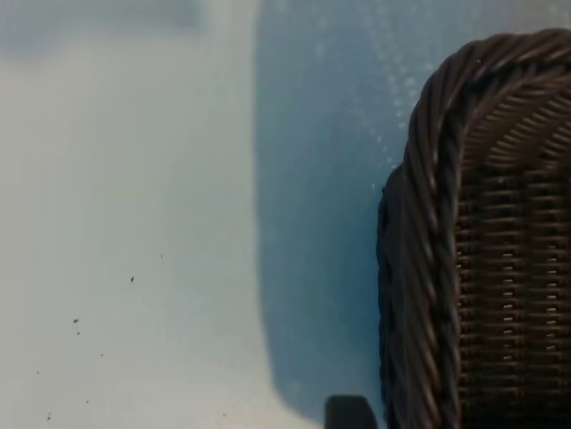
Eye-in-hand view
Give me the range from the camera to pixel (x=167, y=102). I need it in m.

0.227 meters

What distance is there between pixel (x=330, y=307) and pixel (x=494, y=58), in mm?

112 millimeters

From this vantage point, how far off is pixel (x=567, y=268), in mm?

271 millimeters

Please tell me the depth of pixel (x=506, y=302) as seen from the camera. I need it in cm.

26.6 centimeters

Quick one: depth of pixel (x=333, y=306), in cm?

25.0 centimeters

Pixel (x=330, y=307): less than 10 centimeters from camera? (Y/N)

N

